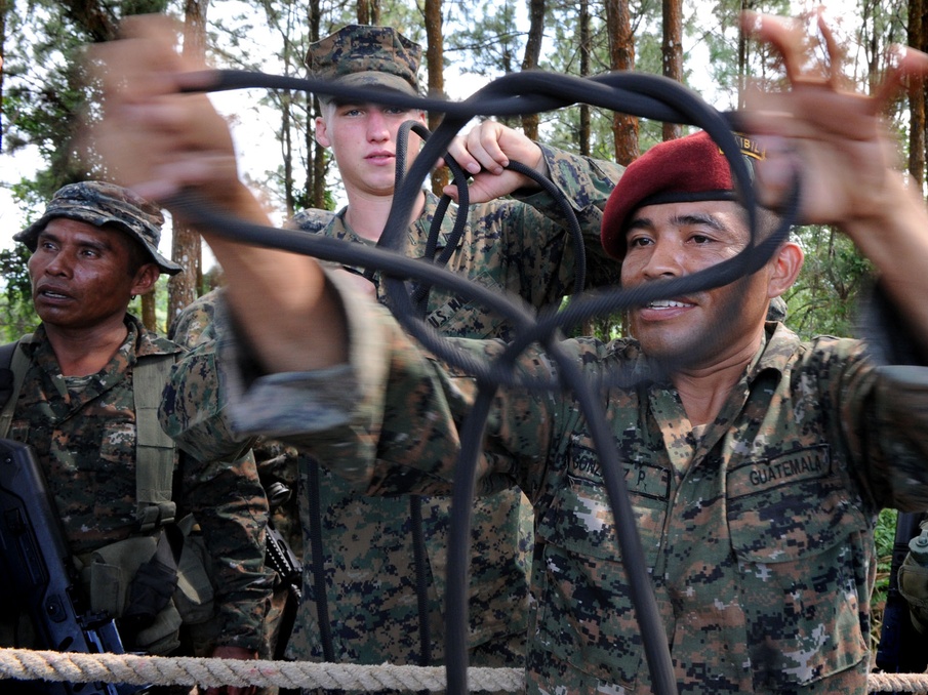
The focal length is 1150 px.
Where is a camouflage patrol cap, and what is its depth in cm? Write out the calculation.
Position in the image: (105, 213)
Opposite edges: (47, 205), (160, 226)
Size in pixels = √((160 - 47)² + (226 - 205)²) = 115 px
True size ≈ 22.0 cm
Distance = focal length × true size / size in pixels = 1150 × 22.0 / 115 = 220.0 cm
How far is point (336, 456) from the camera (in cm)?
126.0
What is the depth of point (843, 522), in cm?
140.2
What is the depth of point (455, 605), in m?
1.11
